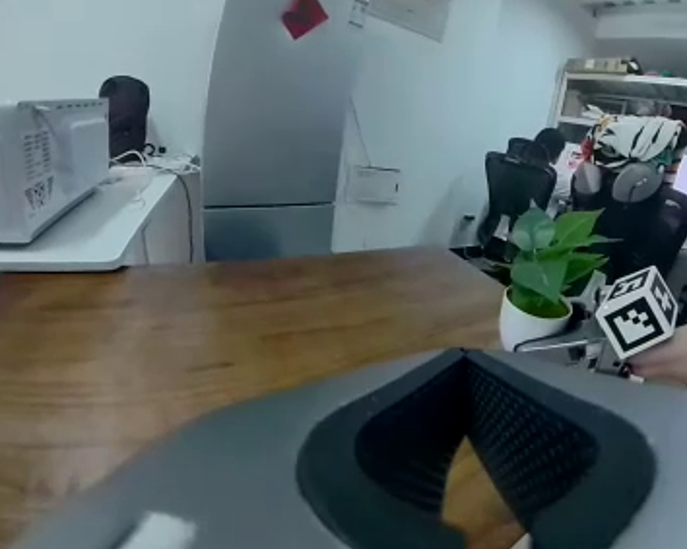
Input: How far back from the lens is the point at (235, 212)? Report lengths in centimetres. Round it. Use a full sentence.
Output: Looking through the camera, the point at (235, 212) is about 110 centimetres away.
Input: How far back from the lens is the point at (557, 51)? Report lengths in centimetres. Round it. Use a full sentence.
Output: Looking through the camera, the point at (557, 51) is about 158 centimetres away.
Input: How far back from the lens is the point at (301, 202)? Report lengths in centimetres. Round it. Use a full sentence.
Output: Looking through the camera, the point at (301, 202) is about 119 centimetres away.
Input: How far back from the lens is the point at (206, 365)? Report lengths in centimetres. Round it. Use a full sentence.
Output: Looking through the camera, the point at (206, 365) is about 39 centimetres away.
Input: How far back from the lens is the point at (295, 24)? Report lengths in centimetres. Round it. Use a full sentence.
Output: Looking through the camera, the point at (295, 24) is about 83 centimetres away.
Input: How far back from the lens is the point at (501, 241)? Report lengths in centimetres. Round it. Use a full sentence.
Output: Looking through the camera, the point at (501, 241) is about 157 centimetres away.
